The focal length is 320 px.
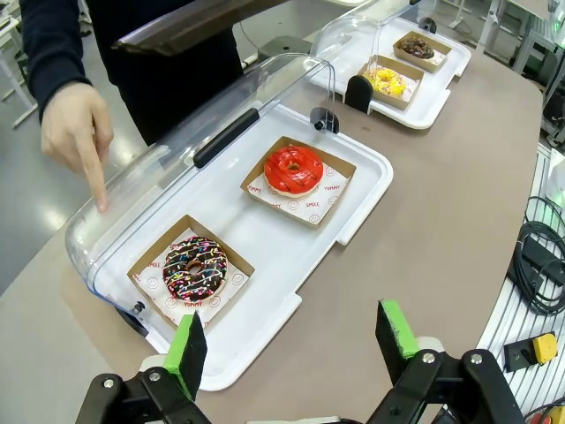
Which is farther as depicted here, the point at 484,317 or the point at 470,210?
the point at 470,210

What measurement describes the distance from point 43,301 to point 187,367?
1.694 feet

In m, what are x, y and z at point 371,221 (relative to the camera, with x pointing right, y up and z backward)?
(0.141, -0.008, -0.491)

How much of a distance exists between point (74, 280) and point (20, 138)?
253.1 centimetres

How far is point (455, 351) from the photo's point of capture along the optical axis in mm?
381

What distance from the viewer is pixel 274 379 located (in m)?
0.381

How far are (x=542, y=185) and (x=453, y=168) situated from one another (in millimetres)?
450

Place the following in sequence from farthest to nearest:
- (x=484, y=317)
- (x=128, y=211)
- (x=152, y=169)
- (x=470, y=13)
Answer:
(x=470, y=13)
(x=484, y=317)
(x=152, y=169)
(x=128, y=211)

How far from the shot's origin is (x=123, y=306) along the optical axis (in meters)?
0.411

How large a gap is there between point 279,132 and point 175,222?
0.243m

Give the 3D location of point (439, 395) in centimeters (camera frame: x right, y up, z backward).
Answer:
(5.4, -6.2, -8.9)

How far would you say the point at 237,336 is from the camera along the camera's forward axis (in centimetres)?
40.0

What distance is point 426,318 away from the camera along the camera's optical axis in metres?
0.410

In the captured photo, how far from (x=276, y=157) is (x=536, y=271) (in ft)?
2.074

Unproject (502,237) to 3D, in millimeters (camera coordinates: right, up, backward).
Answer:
(385, -37, -464)

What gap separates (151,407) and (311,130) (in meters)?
0.532

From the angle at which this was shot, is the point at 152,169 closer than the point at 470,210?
Yes

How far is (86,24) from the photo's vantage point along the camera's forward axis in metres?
2.998

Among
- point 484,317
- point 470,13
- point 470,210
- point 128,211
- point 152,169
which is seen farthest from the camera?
point 470,13

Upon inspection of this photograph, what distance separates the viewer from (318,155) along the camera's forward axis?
20.74 inches

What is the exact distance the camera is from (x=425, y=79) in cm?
66.4

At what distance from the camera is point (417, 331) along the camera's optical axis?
402 mm

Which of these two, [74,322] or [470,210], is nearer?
[74,322]
